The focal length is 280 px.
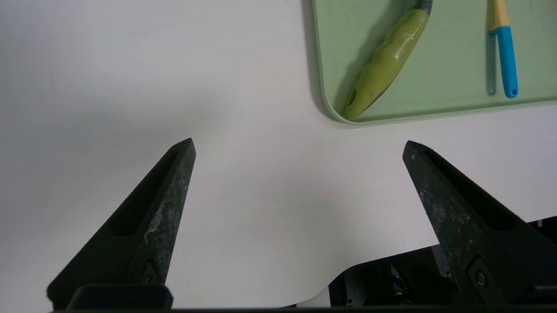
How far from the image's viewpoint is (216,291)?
0.254 meters

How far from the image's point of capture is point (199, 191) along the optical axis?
0.805ft

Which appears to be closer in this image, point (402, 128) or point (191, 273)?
point (191, 273)

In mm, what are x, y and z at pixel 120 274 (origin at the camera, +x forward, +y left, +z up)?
(62, 35, -26)

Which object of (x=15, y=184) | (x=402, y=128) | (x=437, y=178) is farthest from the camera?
(x=402, y=128)

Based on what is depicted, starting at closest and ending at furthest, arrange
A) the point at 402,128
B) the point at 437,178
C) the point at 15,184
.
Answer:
the point at 437,178, the point at 15,184, the point at 402,128

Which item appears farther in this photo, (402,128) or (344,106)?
(402,128)

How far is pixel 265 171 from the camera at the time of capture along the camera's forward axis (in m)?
0.258

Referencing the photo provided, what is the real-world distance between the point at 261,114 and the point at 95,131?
13.7 cm

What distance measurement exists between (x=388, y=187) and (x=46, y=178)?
11.99 inches

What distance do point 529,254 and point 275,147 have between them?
0.206 meters

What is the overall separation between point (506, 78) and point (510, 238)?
309mm

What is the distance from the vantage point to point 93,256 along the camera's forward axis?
2.60 inches

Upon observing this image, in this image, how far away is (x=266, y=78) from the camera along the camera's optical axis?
25.4 cm

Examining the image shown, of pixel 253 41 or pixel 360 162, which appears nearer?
pixel 253 41

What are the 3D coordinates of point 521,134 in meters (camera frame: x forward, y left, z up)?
(0.329, -0.289, 0.028)

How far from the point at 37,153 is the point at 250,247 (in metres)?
0.187

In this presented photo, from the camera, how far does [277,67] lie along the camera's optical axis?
25.6 centimetres

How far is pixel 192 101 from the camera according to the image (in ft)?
0.788

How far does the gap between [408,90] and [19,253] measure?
14.62 inches

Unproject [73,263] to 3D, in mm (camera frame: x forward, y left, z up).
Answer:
(64, 47, -24)

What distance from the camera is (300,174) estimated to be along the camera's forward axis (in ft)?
0.874

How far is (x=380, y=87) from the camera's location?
0.249 meters
